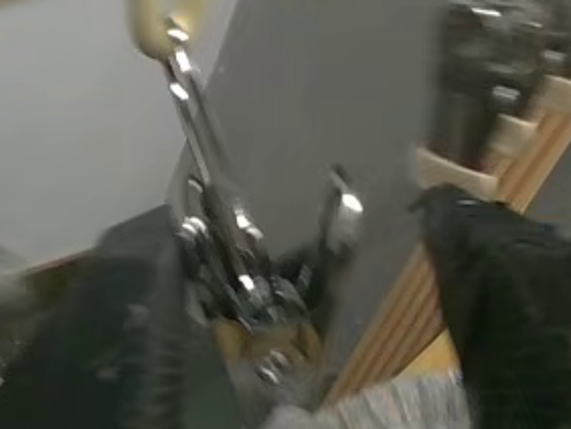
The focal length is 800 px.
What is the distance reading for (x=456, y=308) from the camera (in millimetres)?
91

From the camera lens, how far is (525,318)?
76mm

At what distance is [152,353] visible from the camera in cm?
7.2

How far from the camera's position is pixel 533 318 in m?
0.075

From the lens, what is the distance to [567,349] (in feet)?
0.234

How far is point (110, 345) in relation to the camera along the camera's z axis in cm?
7.3

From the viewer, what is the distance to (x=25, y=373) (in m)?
0.072

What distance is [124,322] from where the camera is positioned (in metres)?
0.076

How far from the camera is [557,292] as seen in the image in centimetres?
7.7
